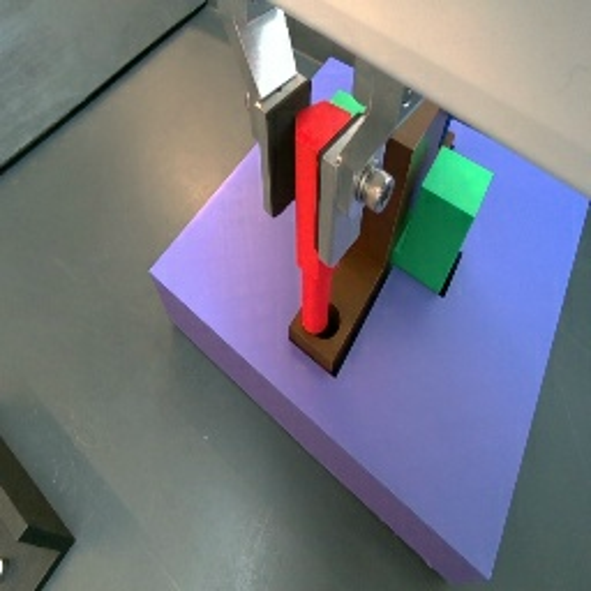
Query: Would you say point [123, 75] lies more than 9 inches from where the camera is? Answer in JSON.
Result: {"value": true}
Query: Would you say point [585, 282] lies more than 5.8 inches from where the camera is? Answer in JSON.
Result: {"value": true}
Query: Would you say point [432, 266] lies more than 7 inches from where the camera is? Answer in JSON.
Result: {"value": true}
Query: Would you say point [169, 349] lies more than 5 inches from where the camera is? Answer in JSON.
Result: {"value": true}
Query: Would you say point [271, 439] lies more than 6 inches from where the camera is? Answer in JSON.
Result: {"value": true}
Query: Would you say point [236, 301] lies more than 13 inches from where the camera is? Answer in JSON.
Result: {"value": false}
